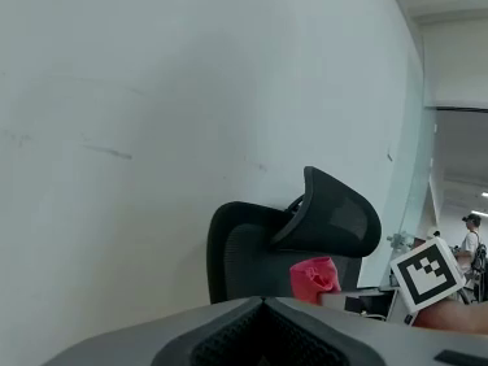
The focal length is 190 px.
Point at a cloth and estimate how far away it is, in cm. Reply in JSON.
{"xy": [310, 275], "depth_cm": 28.0}
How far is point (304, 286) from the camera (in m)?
0.284
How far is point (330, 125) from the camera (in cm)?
55.4
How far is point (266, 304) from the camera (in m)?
0.098
